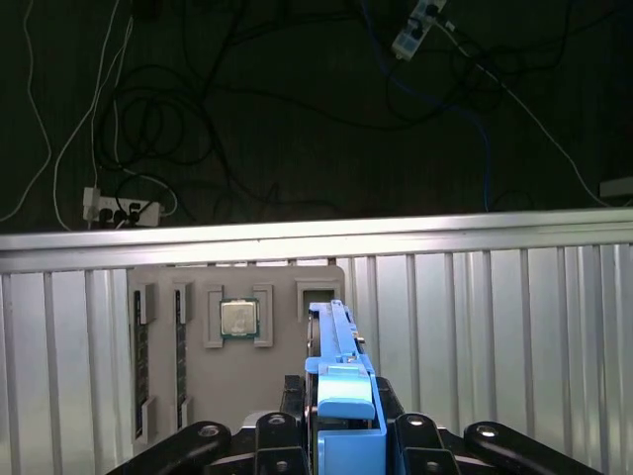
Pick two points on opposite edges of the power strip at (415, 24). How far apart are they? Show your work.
Physical span ≈ 7.5 cm
Endpoints: (407, 20), (428, 32)
Apparent span = √((428 - 407)² + (32 - 20)²) = 24 px
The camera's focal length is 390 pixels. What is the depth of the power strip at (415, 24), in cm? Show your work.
Distance from the camera = focal length × physical span / apparent span = 390 × 7.5 / 24 = 121.9 cm
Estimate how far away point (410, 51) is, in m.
1.22
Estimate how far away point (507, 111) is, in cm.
125.1
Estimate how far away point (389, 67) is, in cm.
122.5
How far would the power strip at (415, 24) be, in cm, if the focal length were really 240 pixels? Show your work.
Distance from the camera = focal length × physical span / apparent span = 240 × 7.5 / 24 = 75.0 cm
